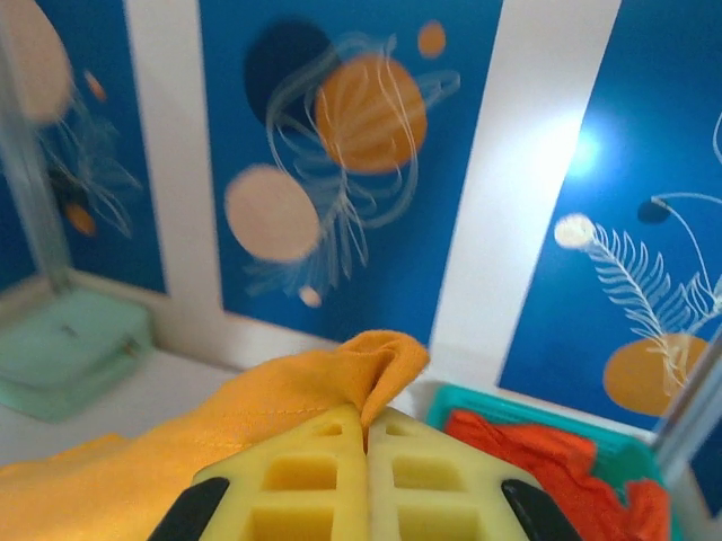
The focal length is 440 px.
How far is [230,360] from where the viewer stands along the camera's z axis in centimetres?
93.7

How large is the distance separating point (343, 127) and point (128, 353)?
0.609m

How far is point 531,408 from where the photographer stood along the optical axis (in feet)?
2.483

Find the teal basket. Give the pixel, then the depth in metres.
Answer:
(508, 399), 0.768 metres

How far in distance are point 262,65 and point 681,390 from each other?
78.5 cm

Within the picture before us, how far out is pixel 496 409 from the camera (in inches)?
30.13

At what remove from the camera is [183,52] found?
2.162 ft

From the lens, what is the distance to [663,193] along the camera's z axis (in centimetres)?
54.8

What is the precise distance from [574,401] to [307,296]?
0.486 metres

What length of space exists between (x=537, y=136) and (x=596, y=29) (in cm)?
12.9

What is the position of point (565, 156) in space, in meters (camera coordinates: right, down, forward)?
(0.265, -0.147, 0.564)

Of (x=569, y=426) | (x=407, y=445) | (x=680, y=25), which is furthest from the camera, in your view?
(x=569, y=426)

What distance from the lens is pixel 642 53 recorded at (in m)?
0.493

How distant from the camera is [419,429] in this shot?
79 mm

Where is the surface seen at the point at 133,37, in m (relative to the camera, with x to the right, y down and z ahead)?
(-0.344, -0.356, 0.671)

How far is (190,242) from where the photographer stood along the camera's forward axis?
2.715 feet

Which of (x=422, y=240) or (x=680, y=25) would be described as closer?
(x=680, y=25)

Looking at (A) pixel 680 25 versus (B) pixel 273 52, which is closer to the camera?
(A) pixel 680 25
